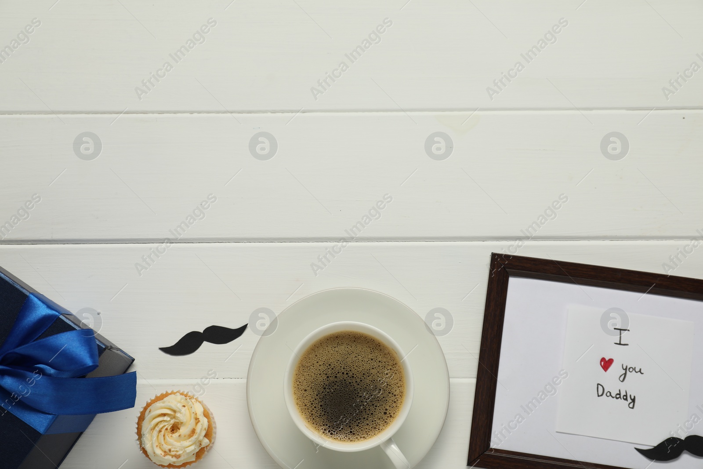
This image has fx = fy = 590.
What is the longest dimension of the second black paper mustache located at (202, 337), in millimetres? About 67mm, I think.
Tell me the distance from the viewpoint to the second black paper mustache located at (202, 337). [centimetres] Somewhere near 44.9cm.
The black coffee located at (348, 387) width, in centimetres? roughly 7.8cm
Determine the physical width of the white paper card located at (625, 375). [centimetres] My estimate is 10.6cm.
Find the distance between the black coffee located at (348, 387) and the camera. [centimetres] 41.3cm or so.
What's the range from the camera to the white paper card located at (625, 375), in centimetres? About 44.0cm.
